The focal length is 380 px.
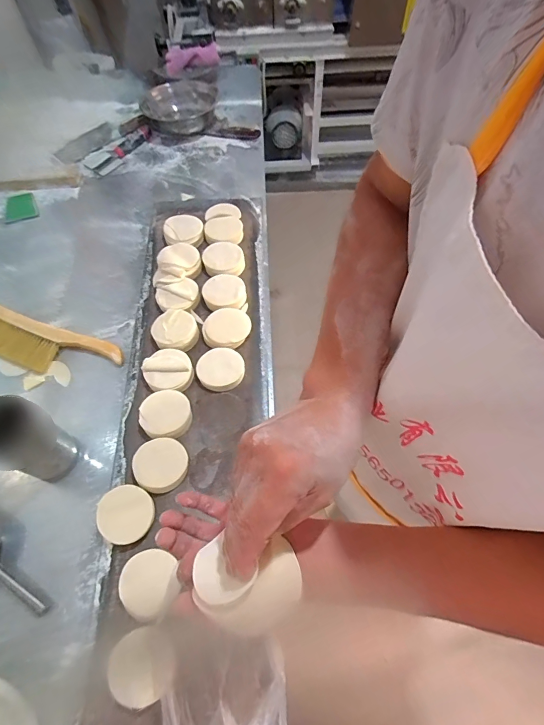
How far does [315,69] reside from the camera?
208.3cm

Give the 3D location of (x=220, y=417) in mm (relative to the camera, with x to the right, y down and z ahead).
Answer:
(-95, 106, 698)

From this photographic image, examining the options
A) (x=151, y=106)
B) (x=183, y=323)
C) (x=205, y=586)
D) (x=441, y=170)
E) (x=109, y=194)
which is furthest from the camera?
(x=151, y=106)

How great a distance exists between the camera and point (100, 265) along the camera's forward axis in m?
0.917

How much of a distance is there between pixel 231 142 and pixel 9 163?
645 mm

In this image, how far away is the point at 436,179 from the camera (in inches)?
10.50

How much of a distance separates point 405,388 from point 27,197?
1.140m

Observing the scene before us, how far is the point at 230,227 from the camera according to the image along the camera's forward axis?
0.942 metres

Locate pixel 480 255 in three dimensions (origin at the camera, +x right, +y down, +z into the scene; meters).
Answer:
(0.102, -0.051, 0.191)

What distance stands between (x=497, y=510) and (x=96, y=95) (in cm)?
150.9

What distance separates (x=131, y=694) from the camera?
0.464 meters

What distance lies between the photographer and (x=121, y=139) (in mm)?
1191

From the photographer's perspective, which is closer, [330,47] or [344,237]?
[344,237]

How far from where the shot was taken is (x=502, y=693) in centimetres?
112.6

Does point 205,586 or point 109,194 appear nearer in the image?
point 205,586

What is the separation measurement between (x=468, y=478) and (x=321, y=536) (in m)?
0.131

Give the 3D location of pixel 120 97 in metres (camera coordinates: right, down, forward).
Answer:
(-0.480, -0.834, 1.270)

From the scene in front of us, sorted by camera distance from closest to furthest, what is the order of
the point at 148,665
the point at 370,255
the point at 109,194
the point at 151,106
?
the point at 370,255 → the point at 148,665 → the point at 109,194 → the point at 151,106

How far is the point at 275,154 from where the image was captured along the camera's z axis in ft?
8.043

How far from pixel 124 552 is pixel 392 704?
3.495ft

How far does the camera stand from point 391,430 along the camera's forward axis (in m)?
0.344

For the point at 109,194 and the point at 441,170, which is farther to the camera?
the point at 109,194

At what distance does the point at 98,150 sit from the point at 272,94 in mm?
1683
